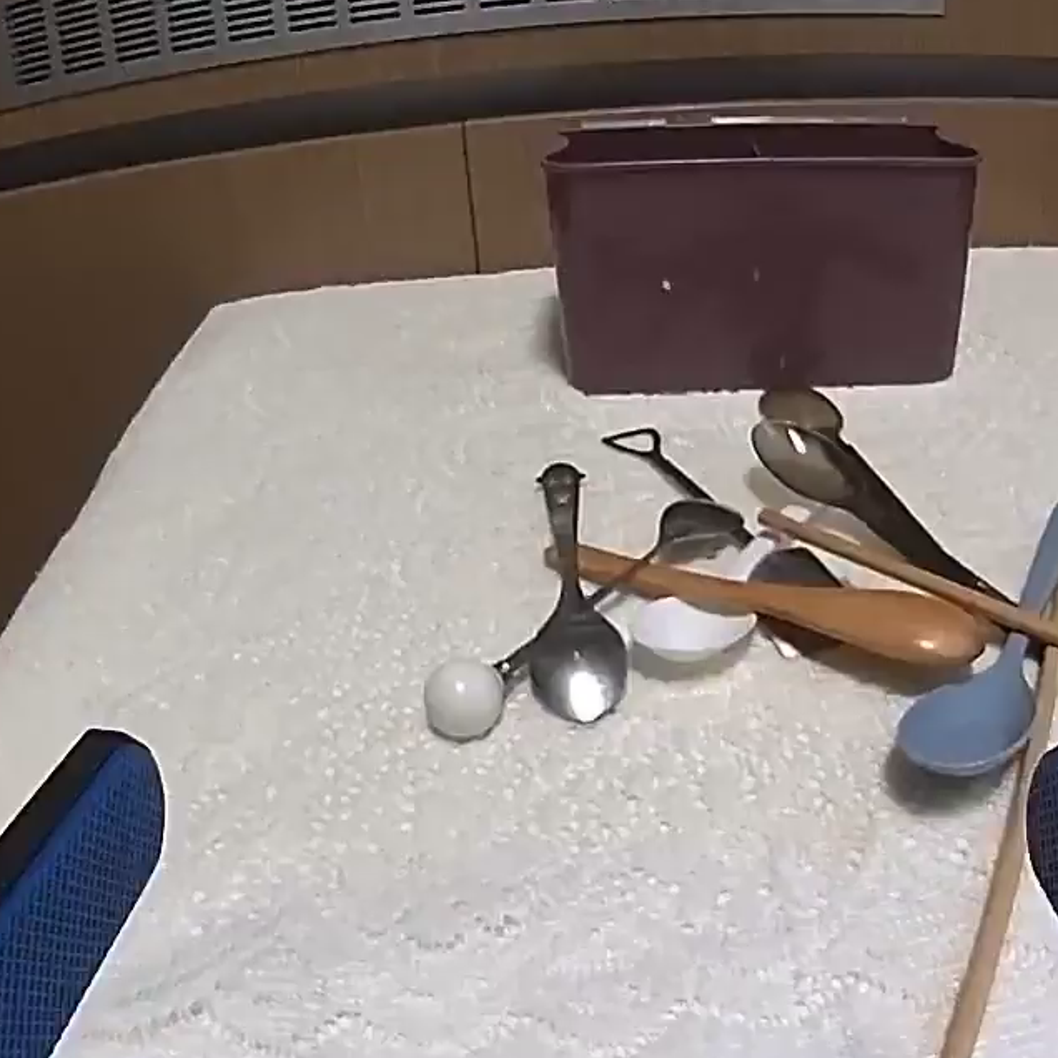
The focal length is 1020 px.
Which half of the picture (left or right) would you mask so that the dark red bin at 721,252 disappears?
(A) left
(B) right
(B) right
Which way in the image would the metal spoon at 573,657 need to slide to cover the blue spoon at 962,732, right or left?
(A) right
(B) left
(A) right
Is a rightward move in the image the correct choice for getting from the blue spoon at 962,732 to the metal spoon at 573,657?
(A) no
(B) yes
(A) no
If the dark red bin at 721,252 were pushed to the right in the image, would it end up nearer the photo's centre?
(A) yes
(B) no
(B) no
